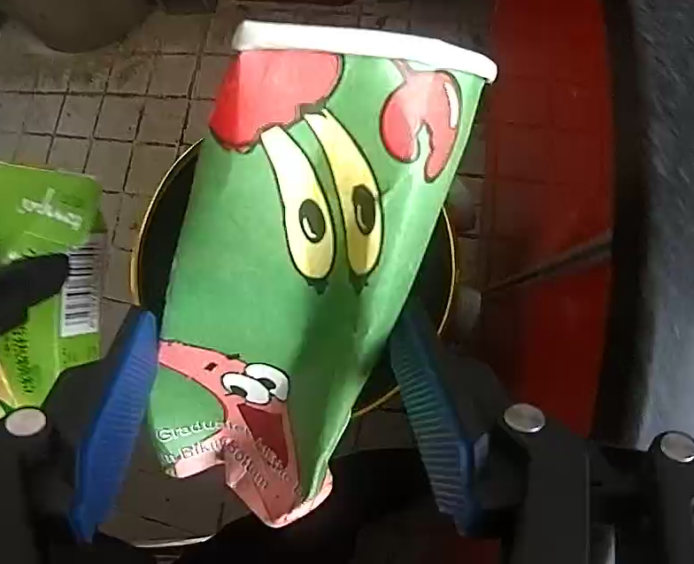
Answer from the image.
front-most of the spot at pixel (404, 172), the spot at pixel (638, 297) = spot at pixel (404, 172)
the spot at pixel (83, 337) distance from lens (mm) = 186
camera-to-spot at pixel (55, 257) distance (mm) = 160
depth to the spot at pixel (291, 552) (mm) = 557
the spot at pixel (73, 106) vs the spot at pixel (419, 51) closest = spot at pixel (419, 51)
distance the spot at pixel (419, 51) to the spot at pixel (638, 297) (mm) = 83
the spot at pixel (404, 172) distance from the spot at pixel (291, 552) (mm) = 569
